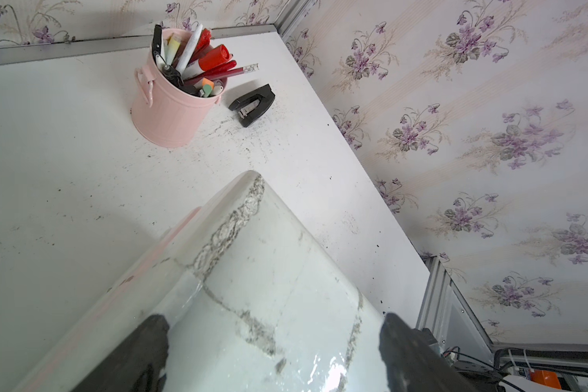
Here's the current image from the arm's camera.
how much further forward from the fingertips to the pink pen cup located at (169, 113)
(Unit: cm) About 25.6 centimeters
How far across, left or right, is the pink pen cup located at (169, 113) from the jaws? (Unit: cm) Left by 12.5 centimeters
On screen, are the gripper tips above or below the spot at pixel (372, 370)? Above
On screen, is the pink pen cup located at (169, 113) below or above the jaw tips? Above
